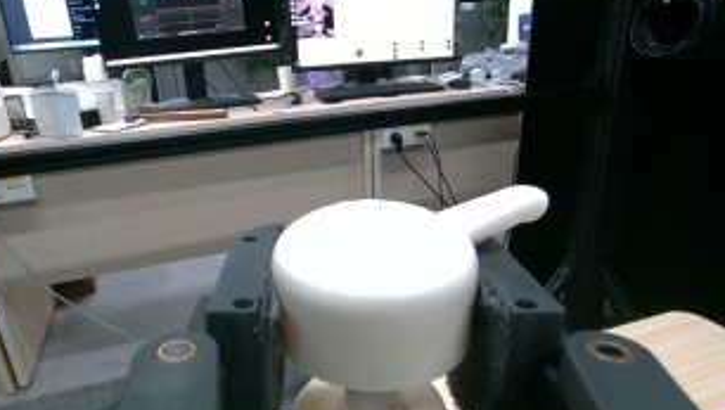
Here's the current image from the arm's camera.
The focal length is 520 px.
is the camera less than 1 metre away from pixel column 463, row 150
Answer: no
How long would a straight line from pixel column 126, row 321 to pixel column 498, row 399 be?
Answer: Somewhere around 2018 millimetres.
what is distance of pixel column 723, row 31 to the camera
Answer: It's 1140 millimetres away.
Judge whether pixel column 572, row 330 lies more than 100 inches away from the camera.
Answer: no
